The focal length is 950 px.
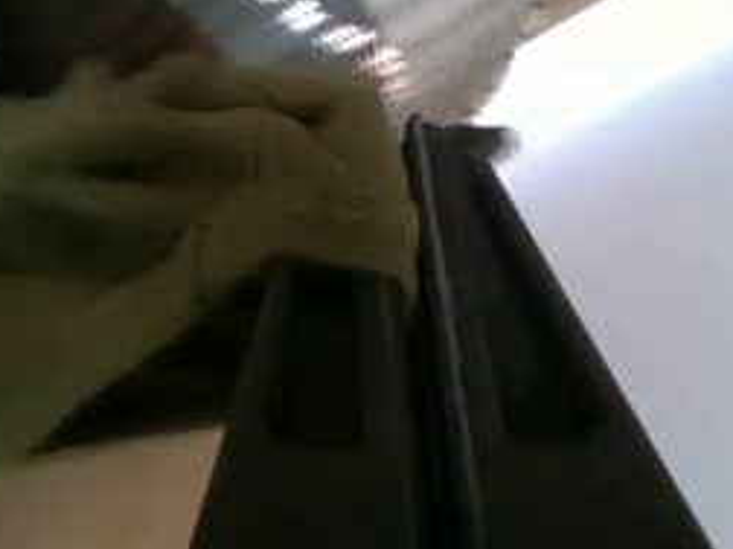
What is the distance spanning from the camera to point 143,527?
2.766ft

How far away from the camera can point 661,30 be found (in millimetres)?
994

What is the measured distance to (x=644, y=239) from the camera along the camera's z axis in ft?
3.072

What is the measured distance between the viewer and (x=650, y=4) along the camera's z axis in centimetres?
101.6

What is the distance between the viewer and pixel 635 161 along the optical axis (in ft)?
3.190

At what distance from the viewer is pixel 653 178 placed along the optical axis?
95.1 centimetres

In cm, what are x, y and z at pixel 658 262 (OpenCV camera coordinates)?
(27.9, -1.3, 91.5)

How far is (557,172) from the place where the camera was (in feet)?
3.437

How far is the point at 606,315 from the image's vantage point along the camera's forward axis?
93.9cm

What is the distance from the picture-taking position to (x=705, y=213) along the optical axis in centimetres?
89.3
